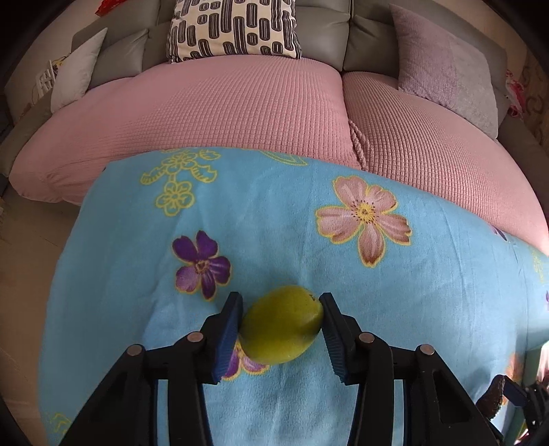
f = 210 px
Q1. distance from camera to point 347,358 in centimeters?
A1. 6.5

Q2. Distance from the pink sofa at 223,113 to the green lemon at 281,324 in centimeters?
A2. 27.3

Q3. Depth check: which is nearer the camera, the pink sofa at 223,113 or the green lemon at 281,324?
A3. green lemon

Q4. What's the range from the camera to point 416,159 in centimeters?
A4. 23.5

